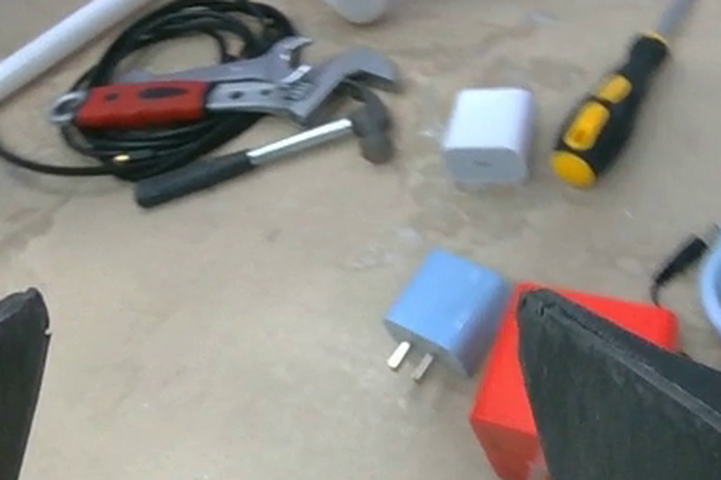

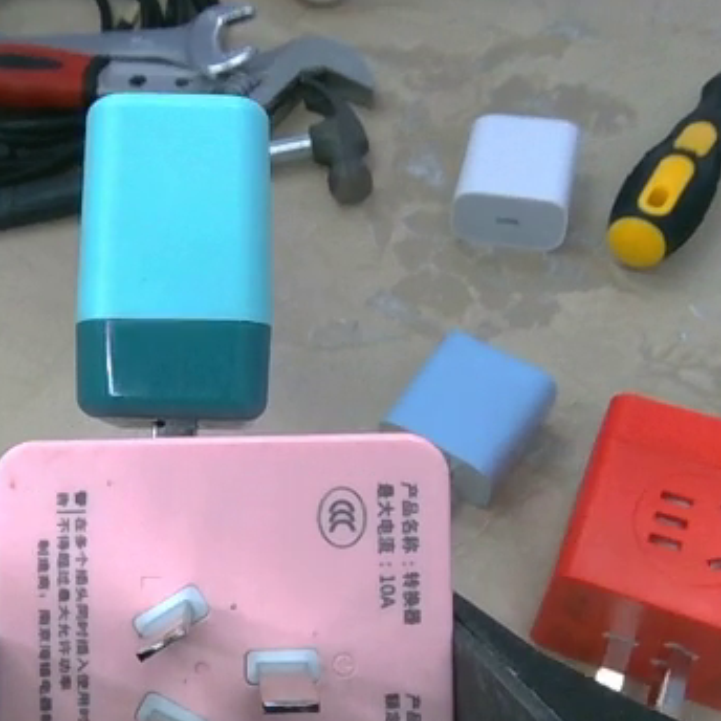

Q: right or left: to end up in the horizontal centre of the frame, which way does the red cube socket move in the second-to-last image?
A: left
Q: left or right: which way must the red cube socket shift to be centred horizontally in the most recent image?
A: left
